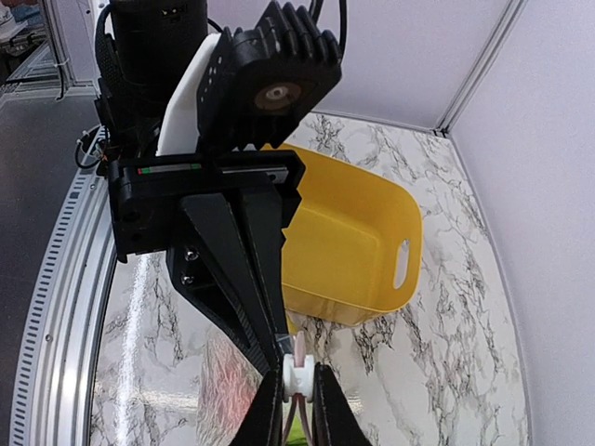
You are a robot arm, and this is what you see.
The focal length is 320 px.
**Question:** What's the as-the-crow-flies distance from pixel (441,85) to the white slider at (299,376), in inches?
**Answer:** The distance is about 33.4 in.

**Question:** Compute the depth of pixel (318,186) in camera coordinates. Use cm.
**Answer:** That's 50.9 cm.

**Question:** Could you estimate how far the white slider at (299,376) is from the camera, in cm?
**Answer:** I'd estimate 8.8 cm.

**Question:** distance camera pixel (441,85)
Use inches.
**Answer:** 28.5 in from the camera.

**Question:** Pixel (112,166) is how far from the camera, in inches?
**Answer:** Maybe 4.9 in.

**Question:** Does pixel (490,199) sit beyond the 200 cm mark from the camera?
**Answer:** no

